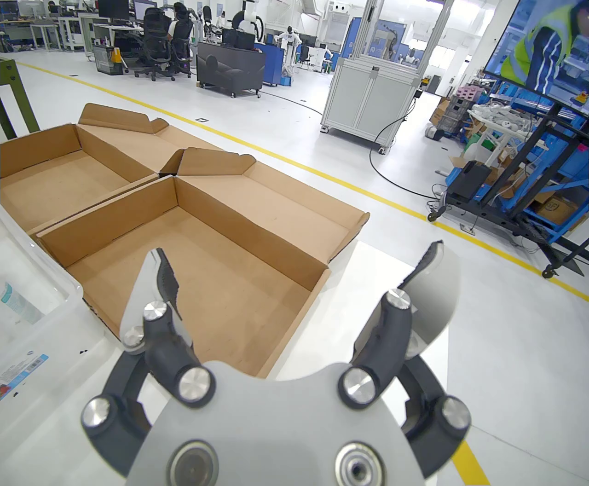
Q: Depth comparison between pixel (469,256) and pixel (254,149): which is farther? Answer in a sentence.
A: Between pixel (469,256) and pixel (254,149), the more distant from the lens is pixel (254,149).
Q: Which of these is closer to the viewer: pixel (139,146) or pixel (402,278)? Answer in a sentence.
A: Comparing pixel (139,146) with pixel (402,278), the nearer to the camera is pixel (402,278).
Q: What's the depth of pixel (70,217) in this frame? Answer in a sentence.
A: The camera sees pixel (70,217) at a depth of 0.299 metres.
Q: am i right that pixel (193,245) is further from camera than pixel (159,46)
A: no
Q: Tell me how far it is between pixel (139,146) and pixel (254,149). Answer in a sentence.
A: The distance of pixel (139,146) from pixel (254,149) is about 1.683 metres.
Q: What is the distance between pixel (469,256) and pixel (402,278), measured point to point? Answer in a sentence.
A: Going straight from pixel (469,256) to pixel (402,278) covers 1.530 metres.
